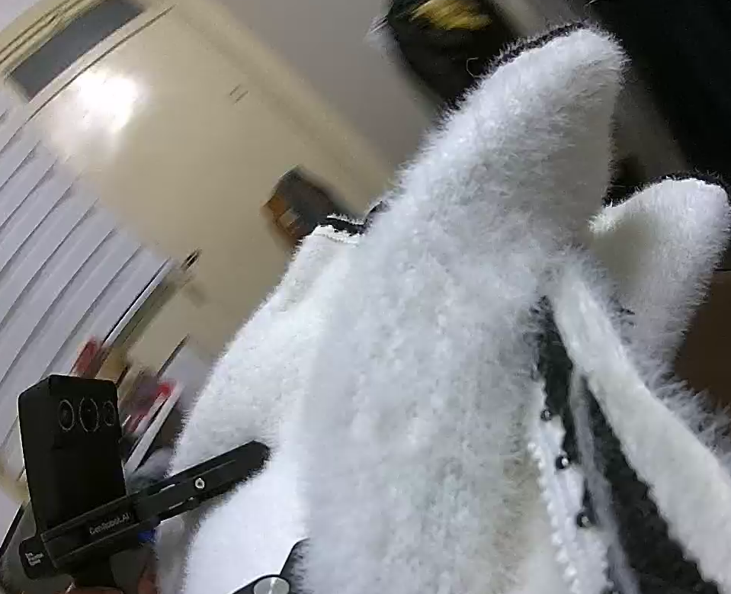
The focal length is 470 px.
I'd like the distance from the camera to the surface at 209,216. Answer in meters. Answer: 1.656 m
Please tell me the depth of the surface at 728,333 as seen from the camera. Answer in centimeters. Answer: 33.0 cm
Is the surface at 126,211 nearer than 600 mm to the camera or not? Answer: no
